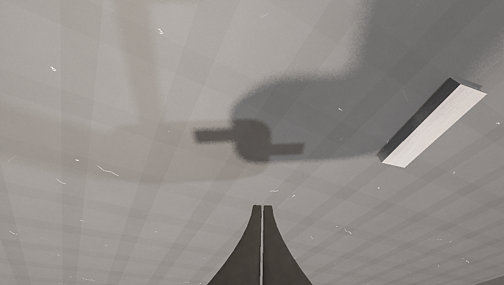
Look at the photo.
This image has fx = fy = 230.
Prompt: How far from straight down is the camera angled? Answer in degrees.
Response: 42 deg

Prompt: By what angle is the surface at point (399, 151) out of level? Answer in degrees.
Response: 0 deg

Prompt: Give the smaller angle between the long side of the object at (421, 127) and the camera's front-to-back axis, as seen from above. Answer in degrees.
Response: 22 deg

